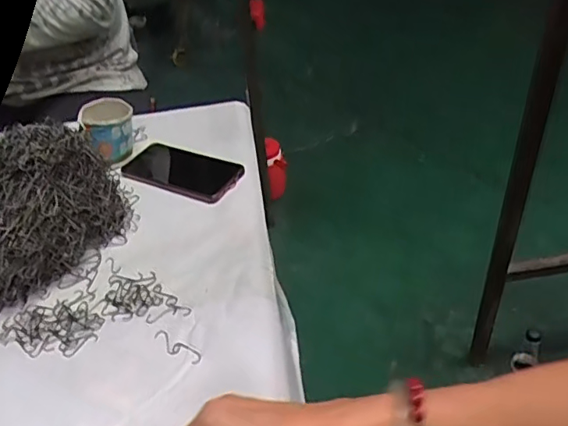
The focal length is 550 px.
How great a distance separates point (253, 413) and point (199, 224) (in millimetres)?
359

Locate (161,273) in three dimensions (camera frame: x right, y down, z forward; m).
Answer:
(-0.137, 0.068, 0.612)

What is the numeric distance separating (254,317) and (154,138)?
0.390 metres

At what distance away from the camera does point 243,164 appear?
75.3cm

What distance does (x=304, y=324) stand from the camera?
5.557ft

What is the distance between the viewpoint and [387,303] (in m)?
1.602

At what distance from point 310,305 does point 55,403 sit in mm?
1212

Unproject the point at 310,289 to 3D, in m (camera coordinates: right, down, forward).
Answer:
(0.080, 0.234, 1.662)

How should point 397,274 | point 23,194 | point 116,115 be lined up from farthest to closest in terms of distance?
point 397,274, point 116,115, point 23,194

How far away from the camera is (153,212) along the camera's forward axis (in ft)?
2.287

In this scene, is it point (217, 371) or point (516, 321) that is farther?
point (516, 321)

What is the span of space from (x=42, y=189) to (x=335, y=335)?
1.243 meters

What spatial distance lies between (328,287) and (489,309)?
0.451 m

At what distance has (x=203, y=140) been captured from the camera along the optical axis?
79.9cm

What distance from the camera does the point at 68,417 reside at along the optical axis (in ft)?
1.605

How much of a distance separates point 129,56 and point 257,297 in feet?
2.478

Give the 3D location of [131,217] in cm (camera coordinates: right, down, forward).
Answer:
(-19.5, 0.5, 69.6)

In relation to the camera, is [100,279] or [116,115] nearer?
[100,279]

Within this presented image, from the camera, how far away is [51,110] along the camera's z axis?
1.043 metres

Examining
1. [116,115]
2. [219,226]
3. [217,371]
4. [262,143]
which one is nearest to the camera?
[217,371]

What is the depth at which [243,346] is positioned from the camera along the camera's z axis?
0.537m

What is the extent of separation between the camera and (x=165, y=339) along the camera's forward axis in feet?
1.793

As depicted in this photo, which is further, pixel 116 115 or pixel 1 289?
pixel 116 115
